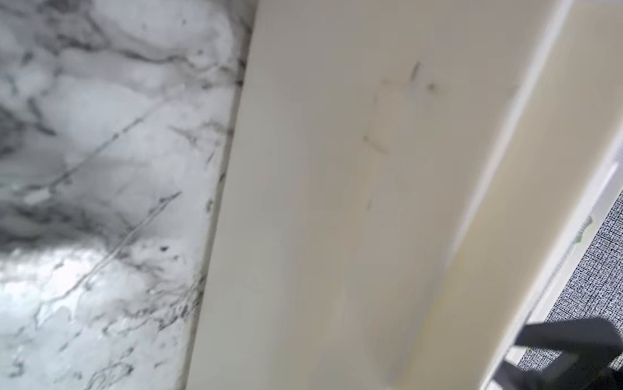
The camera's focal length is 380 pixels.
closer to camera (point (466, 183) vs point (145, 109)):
point (466, 183)
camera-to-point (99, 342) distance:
11.3 centimeters
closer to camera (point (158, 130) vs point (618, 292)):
point (158, 130)
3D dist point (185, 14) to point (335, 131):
4.2 centimeters
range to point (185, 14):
8.9 centimeters
